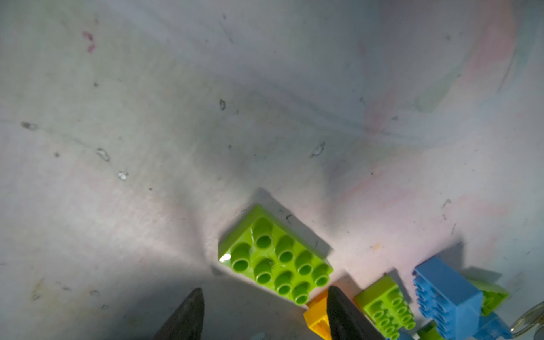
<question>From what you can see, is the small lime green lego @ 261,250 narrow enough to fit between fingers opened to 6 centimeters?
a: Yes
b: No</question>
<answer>a</answer>
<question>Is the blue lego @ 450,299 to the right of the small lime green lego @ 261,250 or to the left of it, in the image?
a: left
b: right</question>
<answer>b</answer>
